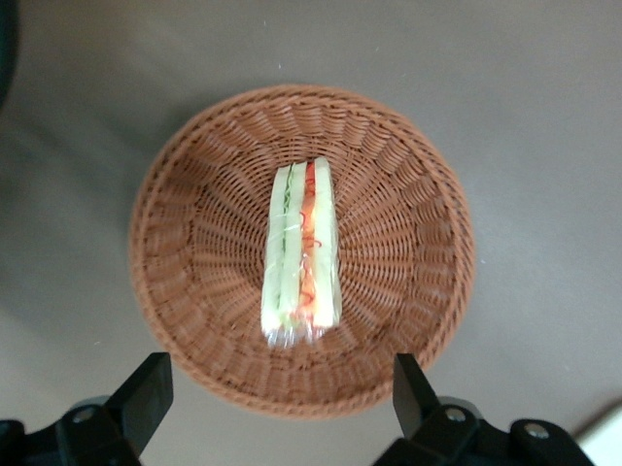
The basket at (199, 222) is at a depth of 35.8 cm.
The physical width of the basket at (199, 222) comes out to 29.1 cm.
